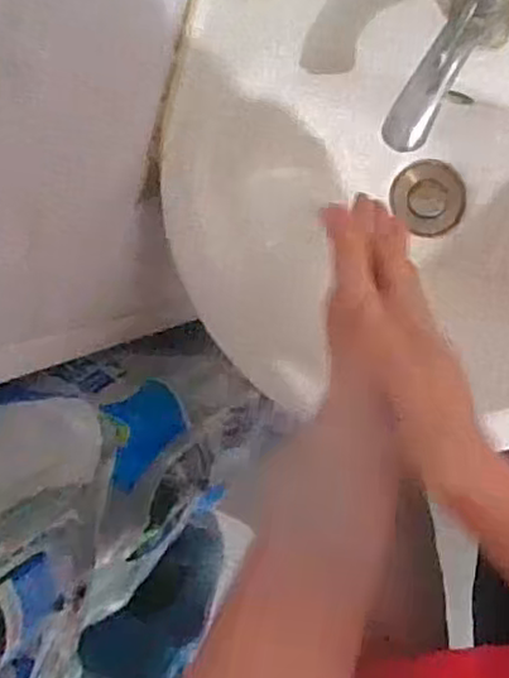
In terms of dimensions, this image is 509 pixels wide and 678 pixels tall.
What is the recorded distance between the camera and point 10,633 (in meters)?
0.420

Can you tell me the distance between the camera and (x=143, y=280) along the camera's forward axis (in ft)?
2.038

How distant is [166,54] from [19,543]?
328 mm

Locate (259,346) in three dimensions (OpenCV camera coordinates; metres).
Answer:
(0.005, 0.004, 0.588)

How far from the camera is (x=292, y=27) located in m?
0.530

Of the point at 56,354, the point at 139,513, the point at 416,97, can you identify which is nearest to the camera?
the point at 416,97

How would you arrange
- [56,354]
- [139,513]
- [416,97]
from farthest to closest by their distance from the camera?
[139,513] > [56,354] > [416,97]

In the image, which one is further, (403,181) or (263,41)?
(403,181)

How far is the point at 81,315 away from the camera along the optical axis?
0.538m

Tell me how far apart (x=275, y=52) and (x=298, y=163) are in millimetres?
91

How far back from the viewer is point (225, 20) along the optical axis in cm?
52.9

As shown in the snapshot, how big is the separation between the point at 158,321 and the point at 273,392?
125 mm

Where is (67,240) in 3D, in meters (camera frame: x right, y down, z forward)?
(-0.116, -0.063, 0.483)

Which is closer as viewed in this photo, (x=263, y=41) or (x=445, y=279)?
(x=263, y=41)

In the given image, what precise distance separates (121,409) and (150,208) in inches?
6.04

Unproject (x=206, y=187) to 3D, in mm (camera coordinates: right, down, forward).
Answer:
(-36, -117, 572)

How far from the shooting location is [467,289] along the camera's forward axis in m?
0.639

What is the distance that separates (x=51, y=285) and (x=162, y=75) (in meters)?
0.171

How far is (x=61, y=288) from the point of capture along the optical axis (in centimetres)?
49.7

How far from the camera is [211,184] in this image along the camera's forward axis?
57.3cm

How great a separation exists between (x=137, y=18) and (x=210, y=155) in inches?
4.97

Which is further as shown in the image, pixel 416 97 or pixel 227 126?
pixel 227 126

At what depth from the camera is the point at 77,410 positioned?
475 millimetres
